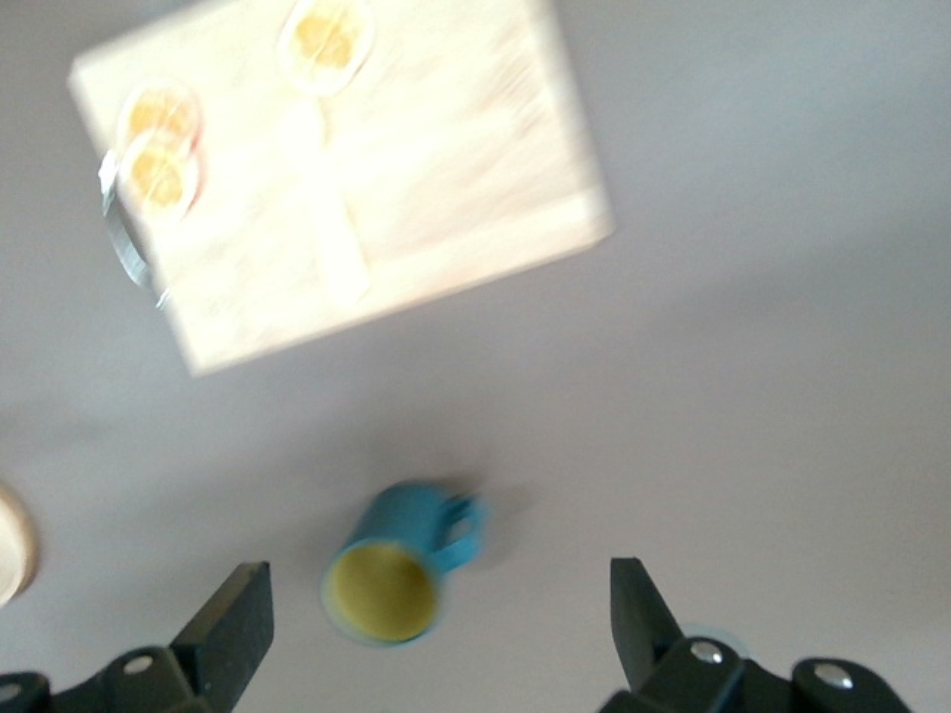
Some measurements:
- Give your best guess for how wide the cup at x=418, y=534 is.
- 7.4 cm
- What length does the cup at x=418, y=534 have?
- 11.9 cm
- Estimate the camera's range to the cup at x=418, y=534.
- 38.8 cm
